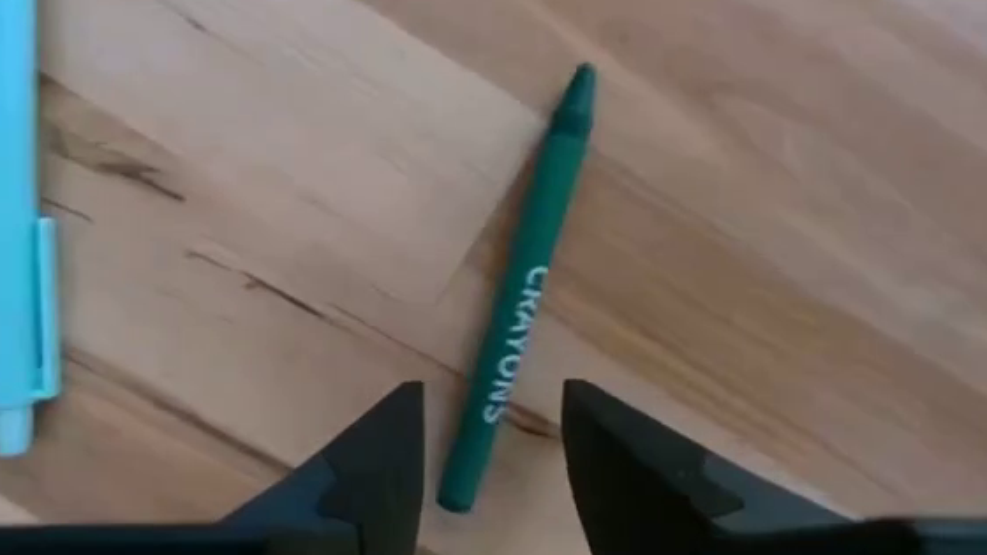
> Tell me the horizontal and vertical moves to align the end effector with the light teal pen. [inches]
Needs 3.9in left and 1.3in up to point at the light teal pen.
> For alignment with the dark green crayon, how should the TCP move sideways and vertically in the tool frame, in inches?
Slide 0.1in right and 0.7in up.
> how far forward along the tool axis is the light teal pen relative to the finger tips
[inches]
0.7in along the approach axis.
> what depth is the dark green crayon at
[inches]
The camera is 4.4in from the dark green crayon.
